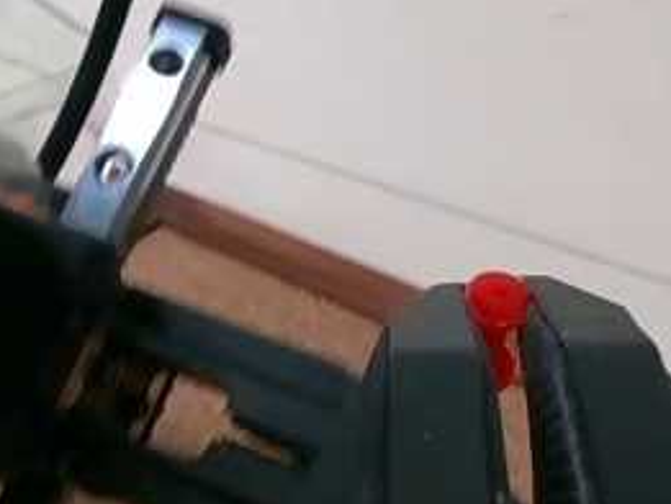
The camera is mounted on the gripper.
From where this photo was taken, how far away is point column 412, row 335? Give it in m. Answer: 0.081 meters
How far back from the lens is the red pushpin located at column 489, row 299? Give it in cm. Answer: 9.3 centimeters
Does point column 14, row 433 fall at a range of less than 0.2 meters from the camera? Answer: yes
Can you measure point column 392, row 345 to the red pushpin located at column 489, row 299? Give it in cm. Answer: 1.6 centimeters
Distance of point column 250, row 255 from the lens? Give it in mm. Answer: 327 millimeters
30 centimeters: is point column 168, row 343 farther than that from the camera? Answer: no
